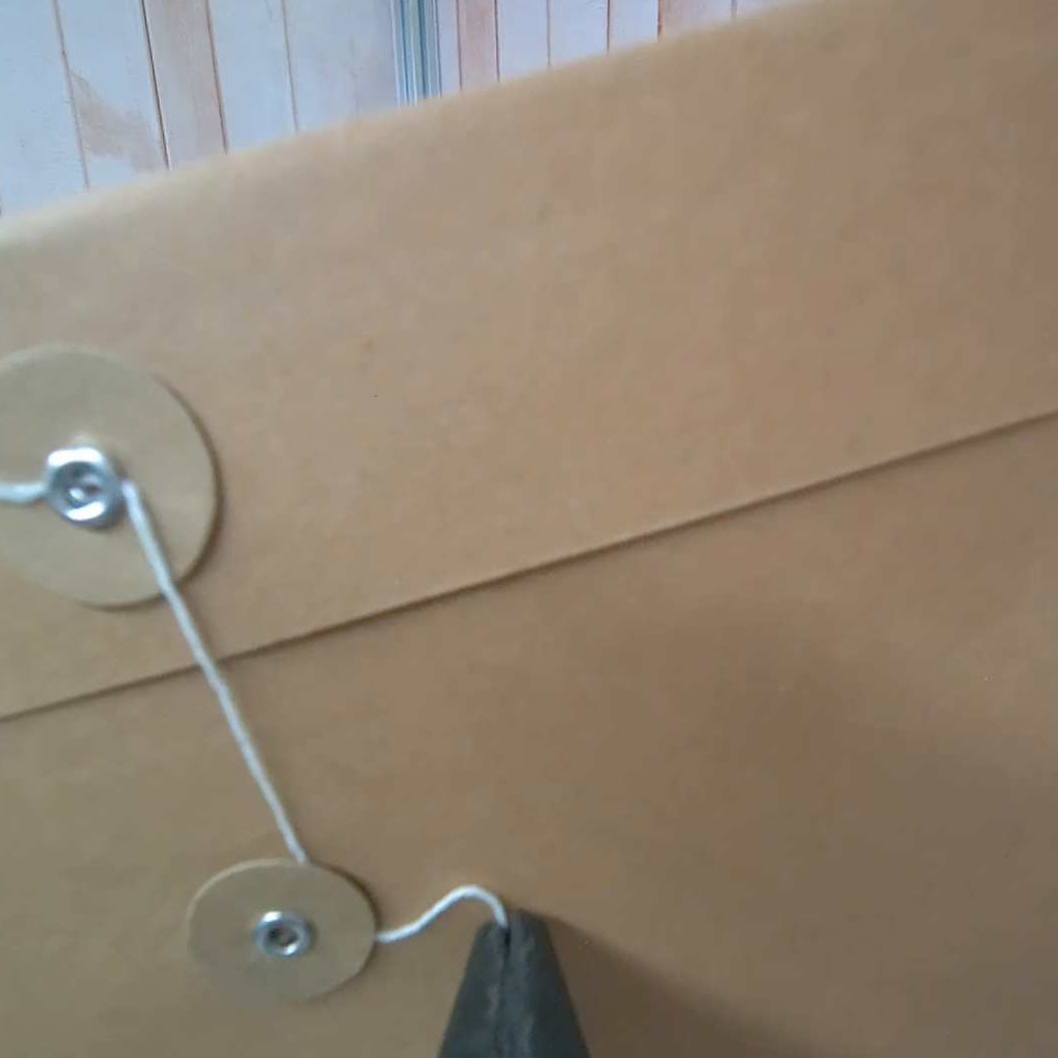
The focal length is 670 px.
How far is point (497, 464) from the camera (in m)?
0.073
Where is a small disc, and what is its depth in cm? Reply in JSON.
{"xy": [278, 917], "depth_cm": 8.9}
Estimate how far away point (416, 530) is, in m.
0.075
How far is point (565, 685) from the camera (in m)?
0.081
